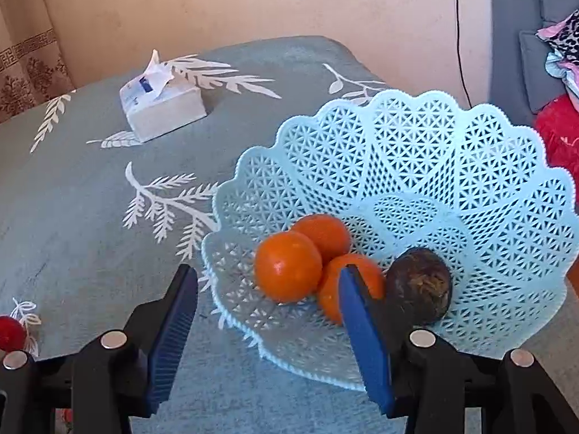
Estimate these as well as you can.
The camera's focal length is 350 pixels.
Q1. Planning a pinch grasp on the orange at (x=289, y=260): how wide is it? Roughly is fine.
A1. About 0.03 m.

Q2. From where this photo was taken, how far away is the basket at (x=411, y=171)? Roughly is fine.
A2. About 0.25 m.

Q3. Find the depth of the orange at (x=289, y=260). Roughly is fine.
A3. About 0.17 m.

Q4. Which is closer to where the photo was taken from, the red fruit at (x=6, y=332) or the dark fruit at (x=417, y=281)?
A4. The dark fruit.

